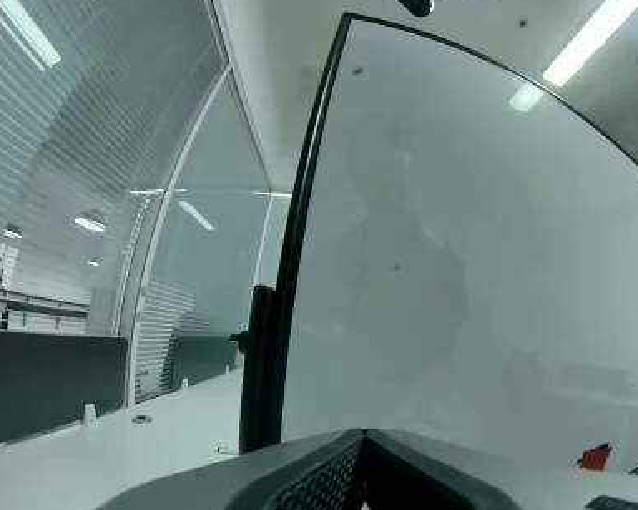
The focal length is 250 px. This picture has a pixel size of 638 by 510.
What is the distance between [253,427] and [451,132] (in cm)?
38.9

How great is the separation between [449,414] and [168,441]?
2.120ft

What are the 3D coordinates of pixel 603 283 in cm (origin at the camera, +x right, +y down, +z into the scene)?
(43.4, 1.9, 23.7)

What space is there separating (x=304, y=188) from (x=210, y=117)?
1097mm

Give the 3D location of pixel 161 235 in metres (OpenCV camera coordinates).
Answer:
(-0.554, -0.085, 0.859)

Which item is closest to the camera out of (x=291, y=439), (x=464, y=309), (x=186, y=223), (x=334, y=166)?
(x=291, y=439)

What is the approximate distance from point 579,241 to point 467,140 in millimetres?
226

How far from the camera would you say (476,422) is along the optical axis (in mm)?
185

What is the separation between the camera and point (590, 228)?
26.4 cm

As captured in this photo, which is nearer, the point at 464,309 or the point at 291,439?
the point at 291,439

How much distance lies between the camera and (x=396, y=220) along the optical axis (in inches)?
9.68

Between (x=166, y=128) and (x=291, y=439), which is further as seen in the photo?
(x=166, y=128)

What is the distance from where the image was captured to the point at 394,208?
0.25 metres

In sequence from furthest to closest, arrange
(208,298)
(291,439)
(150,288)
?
1. (208,298)
2. (150,288)
3. (291,439)

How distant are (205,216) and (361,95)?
3.336ft

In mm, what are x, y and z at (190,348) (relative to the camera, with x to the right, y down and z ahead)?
(-571, 378, 1010)

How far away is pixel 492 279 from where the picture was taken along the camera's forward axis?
0.23 meters

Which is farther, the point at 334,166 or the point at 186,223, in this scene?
the point at 186,223

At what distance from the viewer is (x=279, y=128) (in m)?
1.84

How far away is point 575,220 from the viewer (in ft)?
0.87

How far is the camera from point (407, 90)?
308 millimetres

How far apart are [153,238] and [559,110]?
113.6cm

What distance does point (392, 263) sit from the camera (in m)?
0.23
